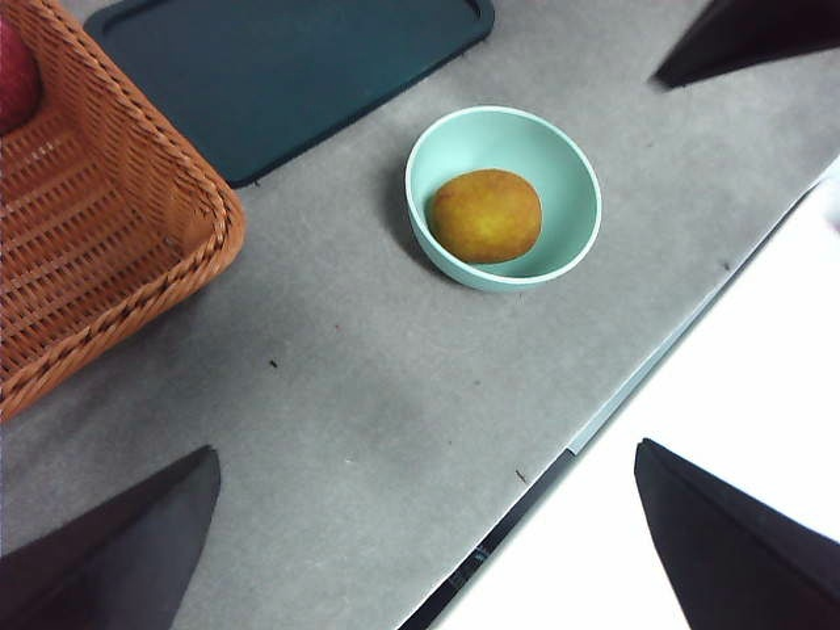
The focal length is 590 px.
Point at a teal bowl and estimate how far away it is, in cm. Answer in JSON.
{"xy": [474, 138], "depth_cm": 38.5}
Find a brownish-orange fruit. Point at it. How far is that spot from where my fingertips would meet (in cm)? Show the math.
Where the fingertips would meet: pixel (434, 458), depth ≈ 12.3 cm
Brownish-orange fruit: pixel (486, 210), depth ≈ 35.4 cm
Ahead = object depth - fingertip depth = 35.4 - 12.3 = 23.1 cm
Right of the fingertips ≈ 3.3 cm
Down from the fingertips ≈ -9.2 cm
Straight-line distance = √(ahead² + right² + down²) = √(23.1² + 3.3² + (-9.2)²) = 25.1 cm
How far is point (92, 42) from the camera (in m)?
0.330
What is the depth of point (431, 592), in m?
0.317
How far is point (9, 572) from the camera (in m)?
0.077
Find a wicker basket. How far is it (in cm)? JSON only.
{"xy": [121, 222], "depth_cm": 35.1}
